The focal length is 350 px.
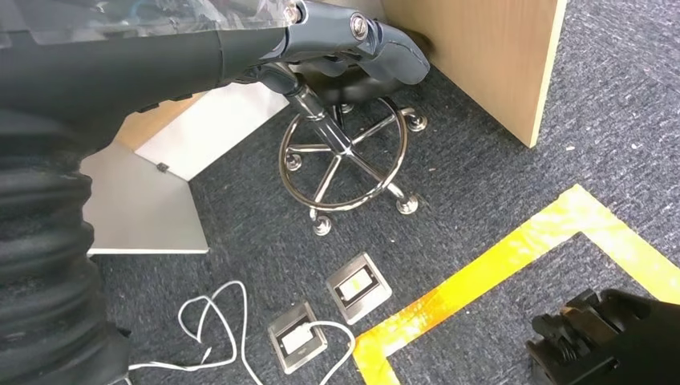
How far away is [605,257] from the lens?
586 mm

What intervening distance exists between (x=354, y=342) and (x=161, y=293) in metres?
0.57

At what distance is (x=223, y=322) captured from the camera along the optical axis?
81.2cm

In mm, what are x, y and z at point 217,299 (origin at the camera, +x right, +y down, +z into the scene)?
(-305, 274, 858)

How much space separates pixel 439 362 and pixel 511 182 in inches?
14.86

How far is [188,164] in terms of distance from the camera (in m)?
1.02

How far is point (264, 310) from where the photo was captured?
0.80 meters

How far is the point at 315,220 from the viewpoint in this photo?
0.83 m

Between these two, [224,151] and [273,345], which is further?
[224,151]

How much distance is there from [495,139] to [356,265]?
0.41 meters

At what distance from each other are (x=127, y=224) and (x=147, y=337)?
1.136ft

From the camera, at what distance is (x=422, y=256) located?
70.9 centimetres

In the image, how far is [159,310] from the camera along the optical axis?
0.91 meters

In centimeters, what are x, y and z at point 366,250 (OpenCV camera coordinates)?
(5.8, 13.4, 76.0)

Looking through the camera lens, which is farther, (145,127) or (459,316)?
(145,127)

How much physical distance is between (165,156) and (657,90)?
1147 millimetres

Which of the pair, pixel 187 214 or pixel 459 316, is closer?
pixel 459 316

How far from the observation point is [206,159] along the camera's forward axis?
1038mm

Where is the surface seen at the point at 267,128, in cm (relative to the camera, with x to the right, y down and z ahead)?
(-21.9, -18.2, 103.9)

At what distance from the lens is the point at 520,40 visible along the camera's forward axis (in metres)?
0.52

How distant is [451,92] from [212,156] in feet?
2.28
